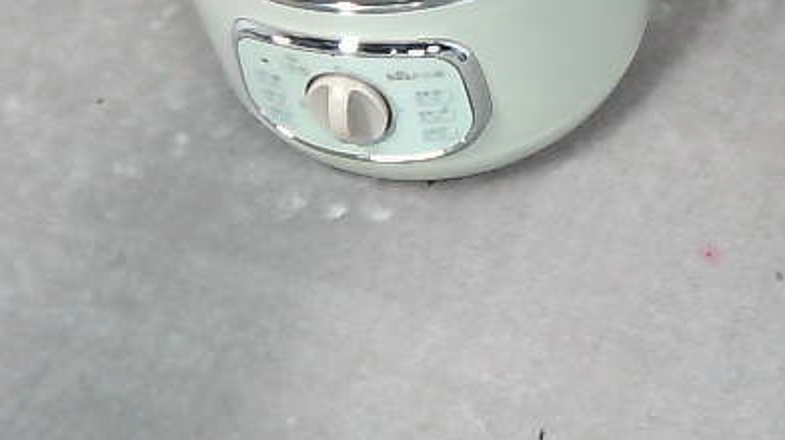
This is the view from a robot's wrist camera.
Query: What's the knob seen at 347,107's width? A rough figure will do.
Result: approx. 4 cm
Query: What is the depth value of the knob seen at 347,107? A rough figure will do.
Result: approx. 42 cm
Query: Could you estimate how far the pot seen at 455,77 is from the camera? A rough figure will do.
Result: approx. 41 cm
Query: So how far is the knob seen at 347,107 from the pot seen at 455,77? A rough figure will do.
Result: approx. 5 cm
